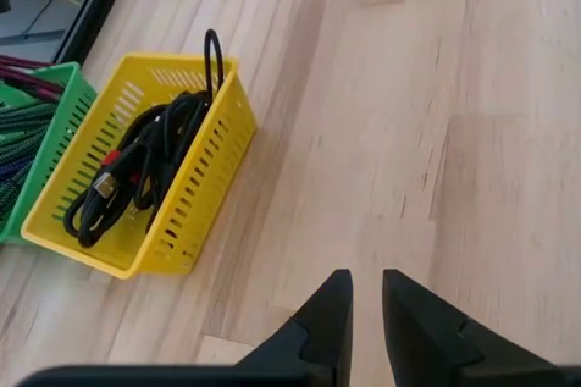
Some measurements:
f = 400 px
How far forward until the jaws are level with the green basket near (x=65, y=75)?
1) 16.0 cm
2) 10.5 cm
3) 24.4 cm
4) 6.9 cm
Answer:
3
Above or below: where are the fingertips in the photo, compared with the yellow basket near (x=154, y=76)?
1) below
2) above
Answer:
1
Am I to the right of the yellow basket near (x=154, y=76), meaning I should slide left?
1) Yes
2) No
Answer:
1
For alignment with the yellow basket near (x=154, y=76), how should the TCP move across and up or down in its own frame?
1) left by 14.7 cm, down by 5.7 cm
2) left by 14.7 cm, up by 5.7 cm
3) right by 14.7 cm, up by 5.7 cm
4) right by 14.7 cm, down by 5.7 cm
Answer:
2
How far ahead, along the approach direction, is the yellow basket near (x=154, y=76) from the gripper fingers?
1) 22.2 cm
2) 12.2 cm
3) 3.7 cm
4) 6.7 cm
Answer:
1
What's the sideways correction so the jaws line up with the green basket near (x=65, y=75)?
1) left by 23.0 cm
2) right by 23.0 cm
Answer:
1
